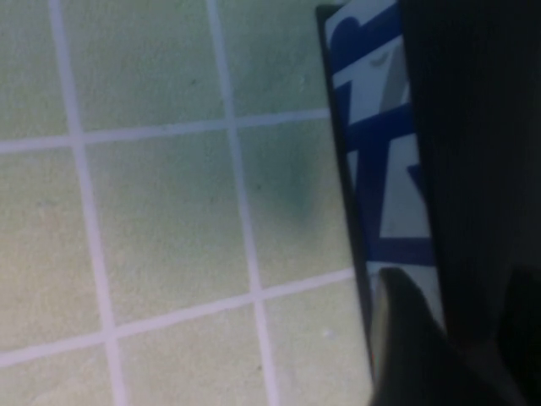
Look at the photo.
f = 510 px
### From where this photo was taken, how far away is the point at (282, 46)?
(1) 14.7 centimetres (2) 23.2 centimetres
1

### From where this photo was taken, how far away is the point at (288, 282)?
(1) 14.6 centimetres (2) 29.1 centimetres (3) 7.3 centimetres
1

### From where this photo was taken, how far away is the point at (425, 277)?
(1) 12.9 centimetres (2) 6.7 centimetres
1

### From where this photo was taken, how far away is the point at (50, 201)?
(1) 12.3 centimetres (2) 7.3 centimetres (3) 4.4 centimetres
1

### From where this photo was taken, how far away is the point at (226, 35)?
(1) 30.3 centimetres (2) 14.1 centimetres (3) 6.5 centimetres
2

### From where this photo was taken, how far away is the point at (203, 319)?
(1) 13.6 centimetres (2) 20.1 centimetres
1

